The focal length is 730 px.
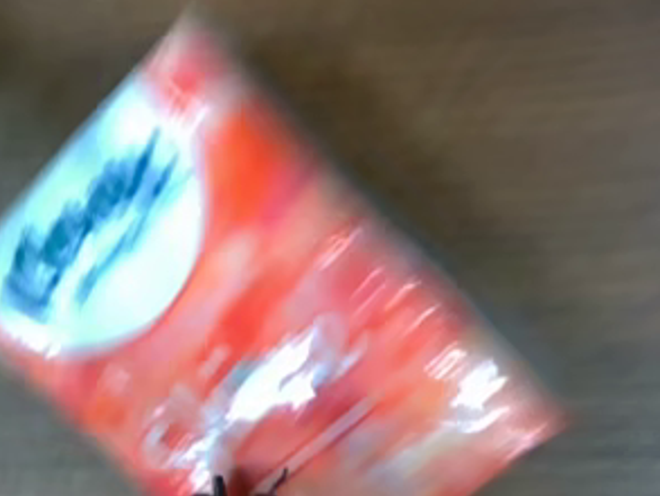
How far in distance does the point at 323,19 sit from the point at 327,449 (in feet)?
0.218

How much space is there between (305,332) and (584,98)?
0.201ft

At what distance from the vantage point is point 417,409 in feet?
0.330

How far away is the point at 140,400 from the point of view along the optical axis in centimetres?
9.6

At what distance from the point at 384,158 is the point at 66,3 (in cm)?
5.8

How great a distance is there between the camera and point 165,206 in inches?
3.61

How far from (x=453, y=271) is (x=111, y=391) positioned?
0.196ft

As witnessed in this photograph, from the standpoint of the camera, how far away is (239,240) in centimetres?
9.2

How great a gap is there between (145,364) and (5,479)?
5.8cm

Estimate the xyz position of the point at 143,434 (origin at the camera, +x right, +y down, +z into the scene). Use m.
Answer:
(-0.026, 0.026, 0.098)

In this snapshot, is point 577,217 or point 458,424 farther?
point 577,217

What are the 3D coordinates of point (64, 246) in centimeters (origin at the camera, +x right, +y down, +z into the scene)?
(-3.5, 0.0, 9.3)

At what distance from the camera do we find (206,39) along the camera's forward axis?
11.7 centimetres

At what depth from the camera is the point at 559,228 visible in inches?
4.91

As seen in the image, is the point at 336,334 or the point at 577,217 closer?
the point at 336,334

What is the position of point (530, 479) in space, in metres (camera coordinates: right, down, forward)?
(0.035, 0.040, 0.133)

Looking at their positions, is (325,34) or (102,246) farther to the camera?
(325,34)

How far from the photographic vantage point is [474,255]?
125 millimetres

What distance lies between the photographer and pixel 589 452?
0.132 metres

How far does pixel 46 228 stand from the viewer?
9.3 centimetres

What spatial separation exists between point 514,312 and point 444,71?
41 mm
